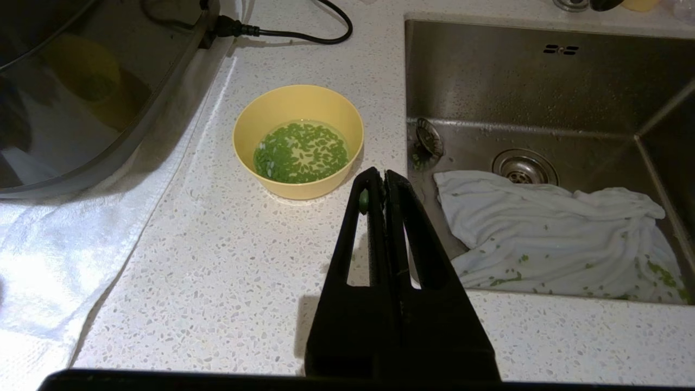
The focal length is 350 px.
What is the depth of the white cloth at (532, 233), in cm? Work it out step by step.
Physical size ≈ 27.3 cm
Opposite edges: (449, 227), (668, 244)
Apparent size = √((668 - 449)² + (244 - 227)²) = 220 px
Distance from the camera = focal length · physical size / apparent size = 350 · 27.3 / 220 = 43.4 cm
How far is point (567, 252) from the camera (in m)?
0.42
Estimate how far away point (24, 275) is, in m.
0.28
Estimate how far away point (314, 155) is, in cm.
32.5
